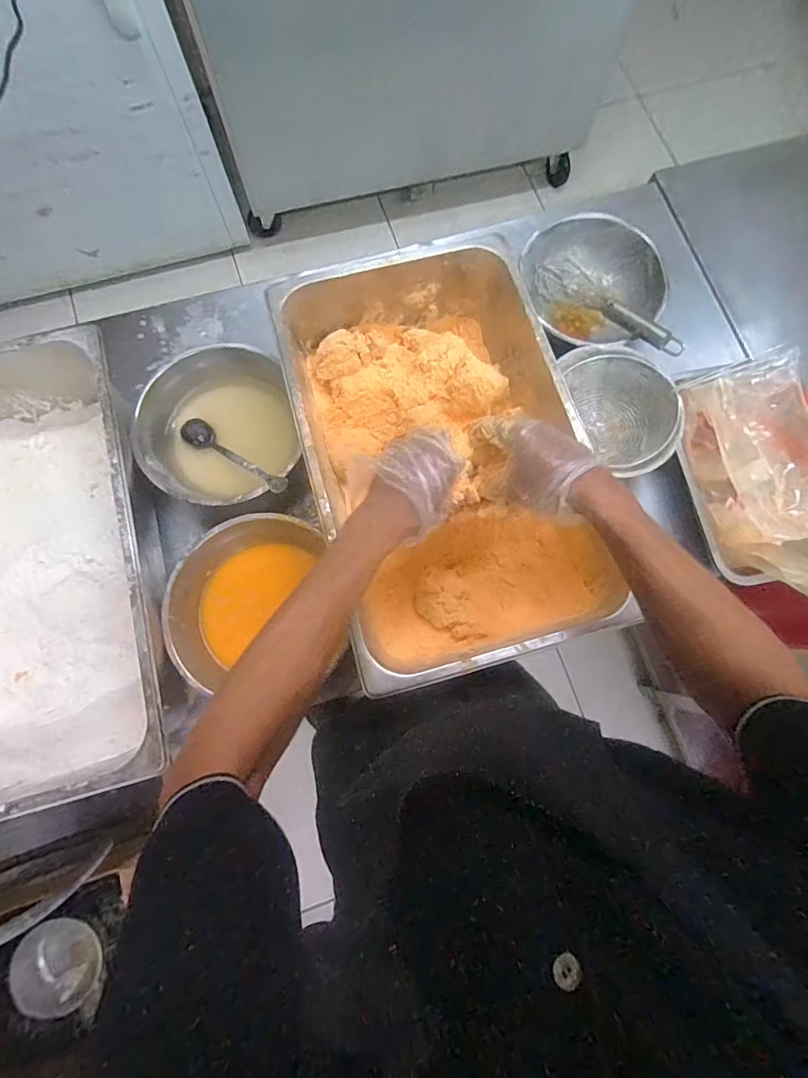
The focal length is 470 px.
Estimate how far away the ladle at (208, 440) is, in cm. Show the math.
Edge pixels: (182, 424), (287, 487)
True span: about 16.4 cm
Apparent span = sqrt((287 - 182)^2 + (487 - 424)^2) = 122 px
Distance = focal length * true span / apparent span = 470 * 16.4 / 122 = 63.2 cm
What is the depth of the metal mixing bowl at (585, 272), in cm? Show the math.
Edge pixels: (522, 277), (667, 278)
True span: about 22.0 cm
Apparent span = sqrt((667 - 522)^2 + (278 - 277)^2) = 145 px
Distance = focal length * true span / apparent span = 470 * 22.0 / 145 = 71.3 cm
